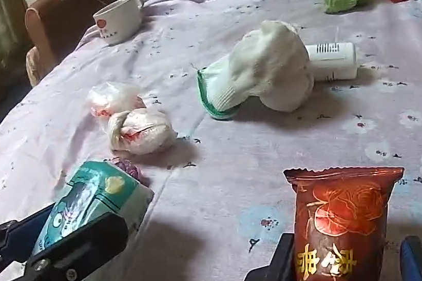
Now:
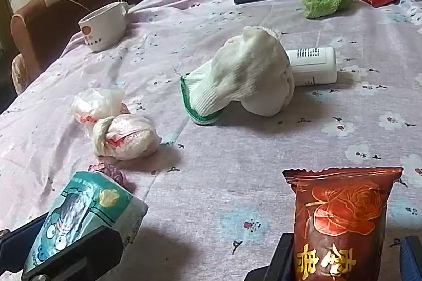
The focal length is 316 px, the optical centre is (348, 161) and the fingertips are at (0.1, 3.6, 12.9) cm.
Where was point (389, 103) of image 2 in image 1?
[410, 100]
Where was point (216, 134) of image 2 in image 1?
[234, 129]
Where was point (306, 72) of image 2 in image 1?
[325, 67]
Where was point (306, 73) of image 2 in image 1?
[325, 69]
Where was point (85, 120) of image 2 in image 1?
[100, 113]
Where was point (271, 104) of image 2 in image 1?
[290, 100]
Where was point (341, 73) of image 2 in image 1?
[360, 69]
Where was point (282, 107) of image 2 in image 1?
[301, 103]
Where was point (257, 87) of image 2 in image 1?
[275, 82]
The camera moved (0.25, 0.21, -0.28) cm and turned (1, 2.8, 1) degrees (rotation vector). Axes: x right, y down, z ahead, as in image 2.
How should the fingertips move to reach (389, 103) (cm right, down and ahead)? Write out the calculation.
Same point in image 1: (410, 100)
Lens distortion: small
With the camera's turn undone = (410, 100) rotated by (-1, -2.8, -1) degrees = (393, 105)
Parallax in x = 393 - 389 = 4 px, too small to triangulate
Depth ≈ 23.6 cm
Right of the camera ≈ 3.2 cm
Down from the camera ≈ -4.4 cm
From the fingertips = (right, down, depth) - fingertips = (3.2, -4.4, 23.6) - (0.1, 3.6, 12.9) = (3.1, -8.0, 10.7) cm
Would closing now pinch that exact spot? no
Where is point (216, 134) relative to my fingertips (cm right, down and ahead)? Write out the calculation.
Same point in image 1: (234, 129)
Lens distortion: too large to triangulate
Depth ≈ 21.5 cm
Right of the camera ≈ -9.6 cm
Down from the camera ≈ -2.0 cm
From the fingertips = (right, down, depth) - fingertips = (-9.6, -2.0, 21.5) - (0.1, 3.6, 12.9) = (-9.7, -5.6, 8.6) cm
Would closing now pinch that exact spot? no
